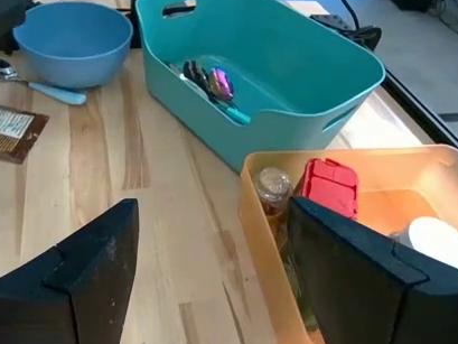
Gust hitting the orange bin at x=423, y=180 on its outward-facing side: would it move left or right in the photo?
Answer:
Left
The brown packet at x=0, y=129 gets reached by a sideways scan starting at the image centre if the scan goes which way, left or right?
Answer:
Left
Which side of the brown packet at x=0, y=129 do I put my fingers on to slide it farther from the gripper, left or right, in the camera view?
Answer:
Right
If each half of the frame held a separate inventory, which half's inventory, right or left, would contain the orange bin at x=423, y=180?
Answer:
Right
